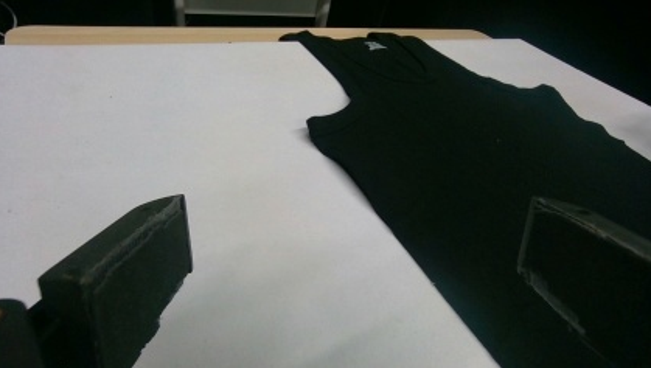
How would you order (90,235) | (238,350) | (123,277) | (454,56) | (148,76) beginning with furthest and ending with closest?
(454,56) → (148,76) → (90,235) → (238,350) → (123,277)

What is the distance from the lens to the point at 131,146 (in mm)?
231

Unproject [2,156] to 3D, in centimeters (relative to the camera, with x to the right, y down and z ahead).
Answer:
(-19.6, -1.7, 20.3)

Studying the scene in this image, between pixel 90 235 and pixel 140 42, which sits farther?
pixel 140 42

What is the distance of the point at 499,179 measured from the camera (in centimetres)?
29.3

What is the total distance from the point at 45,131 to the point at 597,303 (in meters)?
0.296

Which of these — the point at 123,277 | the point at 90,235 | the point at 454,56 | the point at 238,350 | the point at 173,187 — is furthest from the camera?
the point at 454,56

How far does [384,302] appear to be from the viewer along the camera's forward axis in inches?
7.36

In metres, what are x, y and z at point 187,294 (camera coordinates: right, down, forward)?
(-0.069, 0.055, 0.167)

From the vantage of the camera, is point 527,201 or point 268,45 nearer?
point 527,201

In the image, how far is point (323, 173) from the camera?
25.5 cm

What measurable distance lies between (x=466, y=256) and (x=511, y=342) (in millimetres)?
55

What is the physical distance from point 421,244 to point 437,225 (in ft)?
0.079

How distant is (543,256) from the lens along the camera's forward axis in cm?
8.2

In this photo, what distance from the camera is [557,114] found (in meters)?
0.421

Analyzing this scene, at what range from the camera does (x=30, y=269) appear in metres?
0.159

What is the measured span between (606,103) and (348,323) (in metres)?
0.558

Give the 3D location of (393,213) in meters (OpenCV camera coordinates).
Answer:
(0.048, 0.021, 0.235)

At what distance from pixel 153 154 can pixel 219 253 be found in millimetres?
94

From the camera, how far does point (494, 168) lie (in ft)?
0.999

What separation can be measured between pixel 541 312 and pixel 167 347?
0.207 meters

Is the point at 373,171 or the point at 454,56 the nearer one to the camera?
the point at 373,171

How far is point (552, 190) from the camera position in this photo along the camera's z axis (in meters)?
0.300
